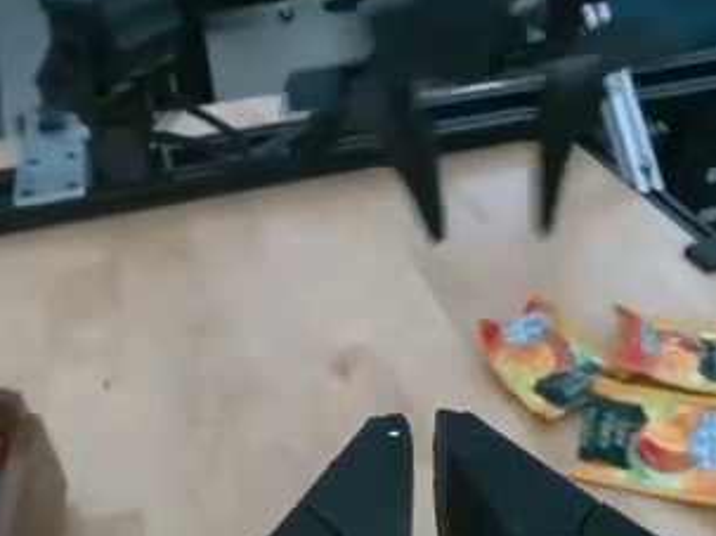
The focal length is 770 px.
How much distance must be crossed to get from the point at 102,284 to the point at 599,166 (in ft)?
1.232

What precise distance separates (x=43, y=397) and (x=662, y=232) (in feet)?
1.313

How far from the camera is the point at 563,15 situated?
23.45 inches

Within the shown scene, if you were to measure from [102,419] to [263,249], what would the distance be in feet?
0.558

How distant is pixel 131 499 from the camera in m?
0.350

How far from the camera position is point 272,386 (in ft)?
1.341

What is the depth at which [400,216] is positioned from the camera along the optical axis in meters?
0.547

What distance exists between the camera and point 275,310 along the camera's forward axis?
464 mm

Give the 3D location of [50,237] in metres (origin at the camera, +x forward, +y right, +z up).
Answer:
(0.546, -0.221, 0.022)

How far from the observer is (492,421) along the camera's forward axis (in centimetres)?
38.2

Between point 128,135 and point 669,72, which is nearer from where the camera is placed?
point 128,135

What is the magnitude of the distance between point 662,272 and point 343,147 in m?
0.254

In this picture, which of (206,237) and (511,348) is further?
(206,237)

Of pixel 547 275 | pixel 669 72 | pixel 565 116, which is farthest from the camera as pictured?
pixel 669 72

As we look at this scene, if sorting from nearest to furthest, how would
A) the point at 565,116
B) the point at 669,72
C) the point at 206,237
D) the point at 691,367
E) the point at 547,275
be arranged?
1. the point at 565,116
2. the point at 691,367
3. the point at 547,275
4. the point at 206,237
5. the point at 669,72

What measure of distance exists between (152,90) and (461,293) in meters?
0.271

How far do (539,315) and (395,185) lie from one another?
0.194 metres

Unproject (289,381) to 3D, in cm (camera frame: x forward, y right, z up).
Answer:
(41.2, -3.7, -6.1)

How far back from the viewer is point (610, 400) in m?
0.385

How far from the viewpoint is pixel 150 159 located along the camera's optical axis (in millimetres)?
574

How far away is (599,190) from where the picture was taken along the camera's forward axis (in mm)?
567

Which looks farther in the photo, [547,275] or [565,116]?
[547,275]

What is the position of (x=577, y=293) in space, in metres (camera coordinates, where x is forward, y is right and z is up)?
(0.465, 0.133, -0.016)
